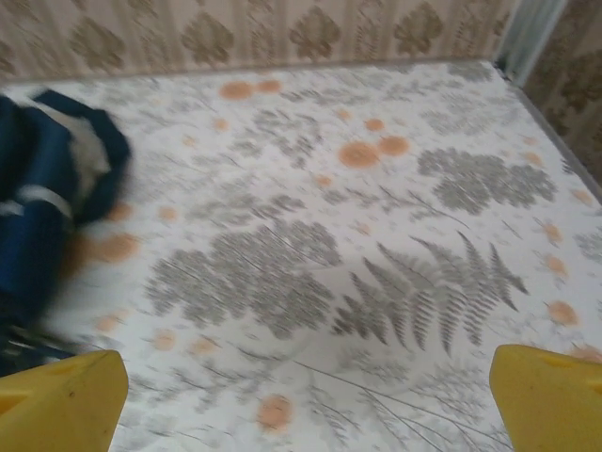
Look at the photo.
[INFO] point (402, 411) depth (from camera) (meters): 0.231
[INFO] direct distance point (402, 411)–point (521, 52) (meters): 0.510
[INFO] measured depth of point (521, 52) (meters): 0.504
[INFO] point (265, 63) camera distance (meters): 0.509
